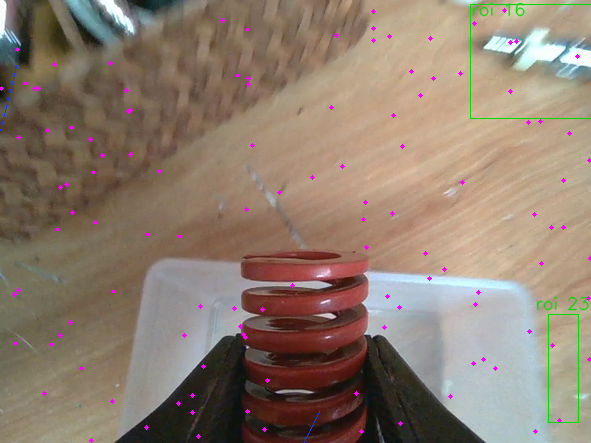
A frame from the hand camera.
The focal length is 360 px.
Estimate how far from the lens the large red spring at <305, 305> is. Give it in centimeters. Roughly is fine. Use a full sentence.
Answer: The camera is separated from the large red spring at <305, 305> by 7 centimeters.
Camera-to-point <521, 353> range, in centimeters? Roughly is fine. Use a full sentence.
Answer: The distance from the camera to point <521, 353> is 13 centimeters.
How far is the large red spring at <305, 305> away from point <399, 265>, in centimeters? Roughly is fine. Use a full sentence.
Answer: The distance of the large red spring at <305, 305> from point <399, 265> is about 15 centimeters.
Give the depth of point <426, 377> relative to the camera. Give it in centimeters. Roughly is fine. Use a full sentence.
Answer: The image puts point <426, 377> at a depth of 19 centimeters.
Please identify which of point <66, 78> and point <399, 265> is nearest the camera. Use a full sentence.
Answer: Comparing point <66, 78> and point <399, 265>, the smaller distance from the camera belongs to point <66, 78>.
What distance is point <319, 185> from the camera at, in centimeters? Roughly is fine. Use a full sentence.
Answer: From the look of it, point <319, 185> is 22 centimeters from the camera.
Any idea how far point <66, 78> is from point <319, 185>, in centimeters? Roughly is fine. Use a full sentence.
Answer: distance from point <66, 78> to point <319, 185> is roughly 14 centimeters
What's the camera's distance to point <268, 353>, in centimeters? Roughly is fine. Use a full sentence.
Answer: From the viewpoint of this photo, point <268, 353> is 8 centimeters away.
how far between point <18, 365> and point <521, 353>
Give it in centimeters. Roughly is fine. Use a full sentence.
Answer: The Euclidean distance from point <18, 365> to point <521, 353> measures 25 centimeters.
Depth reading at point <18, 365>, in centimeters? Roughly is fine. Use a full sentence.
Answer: The distance between the lens and point <18, 365> is 20 centimeters.
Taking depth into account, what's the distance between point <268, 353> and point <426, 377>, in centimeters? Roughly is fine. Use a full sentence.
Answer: From point <268, 353> to point <426, 377> it is 15 centimeters.
